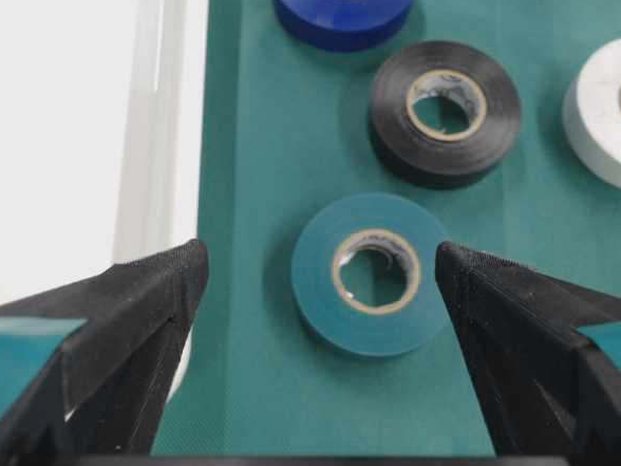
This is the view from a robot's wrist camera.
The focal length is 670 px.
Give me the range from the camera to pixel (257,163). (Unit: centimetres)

31.5

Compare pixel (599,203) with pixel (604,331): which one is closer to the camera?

pixel (604,331)

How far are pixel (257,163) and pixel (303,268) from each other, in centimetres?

6.2

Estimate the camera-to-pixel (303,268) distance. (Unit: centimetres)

28.3

